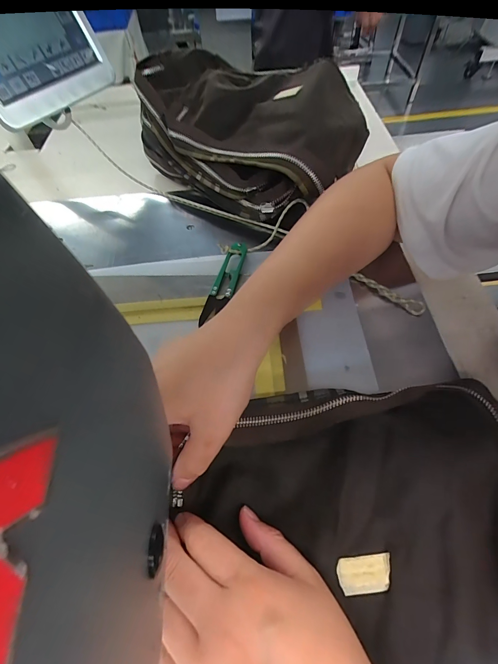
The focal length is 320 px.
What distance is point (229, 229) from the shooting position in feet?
1.246

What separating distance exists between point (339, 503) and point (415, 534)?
4.7 cm

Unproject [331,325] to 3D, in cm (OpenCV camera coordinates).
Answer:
(7.6, -0.6, 29.6)

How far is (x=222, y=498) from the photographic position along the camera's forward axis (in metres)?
0.222

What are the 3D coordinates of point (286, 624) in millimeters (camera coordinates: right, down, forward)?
(17, 136, 149)

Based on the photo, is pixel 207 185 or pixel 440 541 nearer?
pixel 440 541

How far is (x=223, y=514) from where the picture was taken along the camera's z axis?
0.217 meters

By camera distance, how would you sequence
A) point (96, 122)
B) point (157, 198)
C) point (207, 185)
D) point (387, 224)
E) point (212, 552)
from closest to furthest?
1. point (212, 552)
2. point (387, 224)
3. point (207, 185)
4. point (157, 198)
5. point (96, 122)

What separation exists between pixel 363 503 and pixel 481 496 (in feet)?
0.252

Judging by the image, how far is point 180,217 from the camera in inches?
14.95

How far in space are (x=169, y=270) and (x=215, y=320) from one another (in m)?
0.147

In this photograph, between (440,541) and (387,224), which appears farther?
(387,224)

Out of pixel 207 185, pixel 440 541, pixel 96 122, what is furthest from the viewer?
pixel 96 122

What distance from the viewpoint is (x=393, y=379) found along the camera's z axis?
0.434 meters

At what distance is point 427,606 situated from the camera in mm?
184

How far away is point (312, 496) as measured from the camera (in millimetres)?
214

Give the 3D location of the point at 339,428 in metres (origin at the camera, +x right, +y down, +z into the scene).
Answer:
(0.062, 0.066, 0.221)

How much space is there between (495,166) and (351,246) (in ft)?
0.343

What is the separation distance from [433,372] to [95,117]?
2.238 ft

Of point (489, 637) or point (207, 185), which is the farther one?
point (207, 185)

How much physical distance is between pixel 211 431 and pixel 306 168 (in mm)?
252

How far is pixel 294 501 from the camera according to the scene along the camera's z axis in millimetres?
215

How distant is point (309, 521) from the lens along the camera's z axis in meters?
0.209
